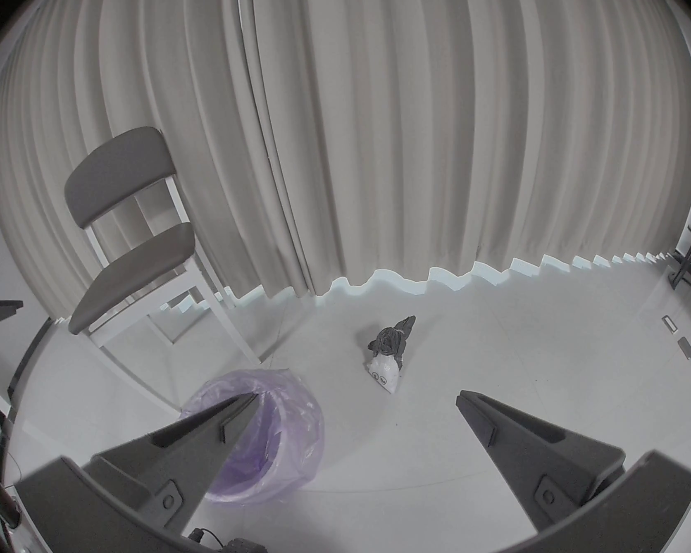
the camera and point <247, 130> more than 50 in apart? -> no
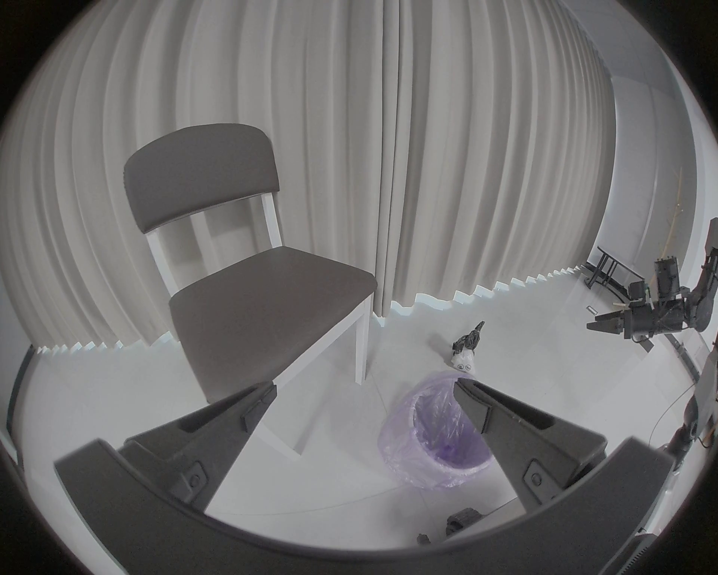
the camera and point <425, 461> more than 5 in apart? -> yes
